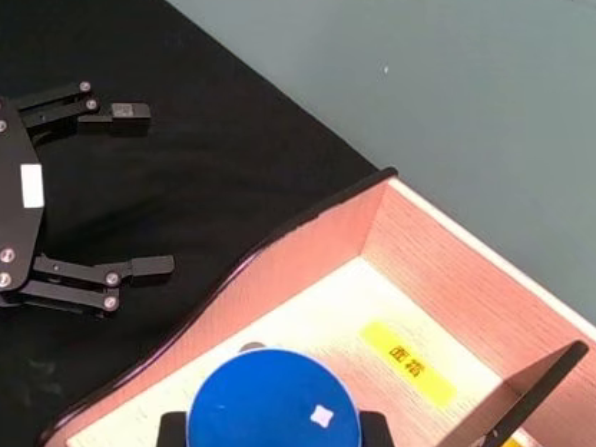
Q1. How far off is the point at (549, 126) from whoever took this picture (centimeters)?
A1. It's roughly 38.1 cm from the lens.

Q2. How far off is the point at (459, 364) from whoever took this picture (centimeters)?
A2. The depth is 26.6 cm.

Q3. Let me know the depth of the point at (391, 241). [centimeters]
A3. The point at (391, 241) sits about 28.1 cm away.

